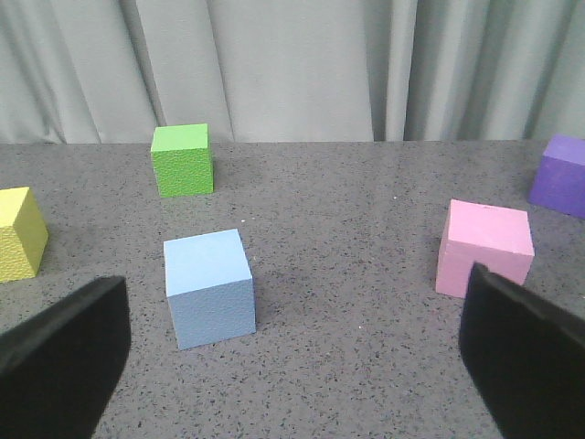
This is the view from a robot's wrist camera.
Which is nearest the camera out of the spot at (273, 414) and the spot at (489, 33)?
Looks like the spot at (273, 414).

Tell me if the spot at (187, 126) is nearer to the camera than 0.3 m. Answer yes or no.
No.

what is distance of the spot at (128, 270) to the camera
Its depth is about 0.418 m.

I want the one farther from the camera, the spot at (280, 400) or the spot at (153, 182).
The spot at (153, 182) is farther.

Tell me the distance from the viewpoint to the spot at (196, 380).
The camera is 0.323 m from the spot at (196, 380).

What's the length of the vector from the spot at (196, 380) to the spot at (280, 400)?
0.062 m or so.

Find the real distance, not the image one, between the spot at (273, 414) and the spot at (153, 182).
It comes to 0.335 m.

